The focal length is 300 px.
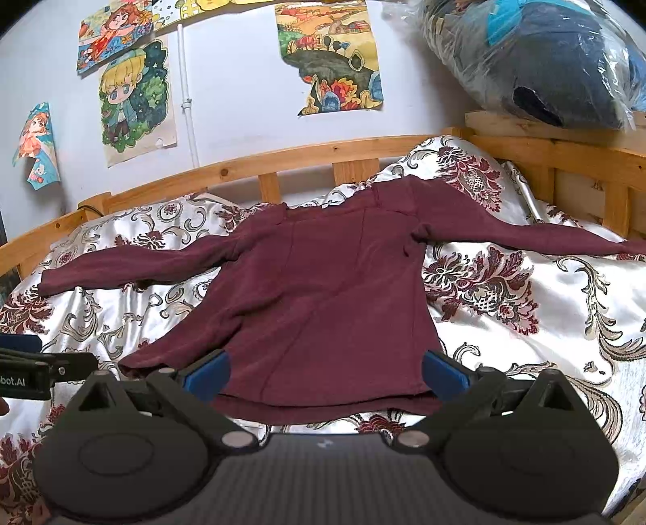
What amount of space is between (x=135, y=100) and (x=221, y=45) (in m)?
0.291

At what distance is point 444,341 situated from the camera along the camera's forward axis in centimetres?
27.8

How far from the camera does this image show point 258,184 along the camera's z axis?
0.722m

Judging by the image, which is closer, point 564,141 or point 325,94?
point 564,141

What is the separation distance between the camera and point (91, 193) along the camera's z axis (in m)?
0.702

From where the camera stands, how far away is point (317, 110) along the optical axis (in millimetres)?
701

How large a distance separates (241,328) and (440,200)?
37.8 cm

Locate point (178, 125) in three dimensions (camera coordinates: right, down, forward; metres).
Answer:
(-0.406, -0.425, 0.672)

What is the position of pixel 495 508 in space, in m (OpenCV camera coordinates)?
(0.027, 0.037, 0.032)

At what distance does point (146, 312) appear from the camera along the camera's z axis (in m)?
0.406

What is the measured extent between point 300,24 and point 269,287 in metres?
0.722

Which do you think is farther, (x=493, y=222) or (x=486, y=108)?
(x=486, y=108)

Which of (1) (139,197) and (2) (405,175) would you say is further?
(1) (139,197)

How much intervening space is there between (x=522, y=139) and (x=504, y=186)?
116 mm

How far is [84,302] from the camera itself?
377 mm

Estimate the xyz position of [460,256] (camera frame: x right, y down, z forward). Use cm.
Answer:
(18.5, -3.3, 38.3)

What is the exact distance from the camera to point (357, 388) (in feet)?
0.773

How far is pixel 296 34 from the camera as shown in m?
0.599

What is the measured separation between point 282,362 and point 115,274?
1.209 ft

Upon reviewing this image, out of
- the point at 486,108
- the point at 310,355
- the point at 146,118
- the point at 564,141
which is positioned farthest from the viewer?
the point at 146,118

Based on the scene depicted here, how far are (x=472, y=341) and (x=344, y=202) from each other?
43.0 cm

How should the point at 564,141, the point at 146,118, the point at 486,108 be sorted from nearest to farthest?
1. the point at 564,141
2. the point at 486,108
3. the point at 146,118

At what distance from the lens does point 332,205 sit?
2.044 ft
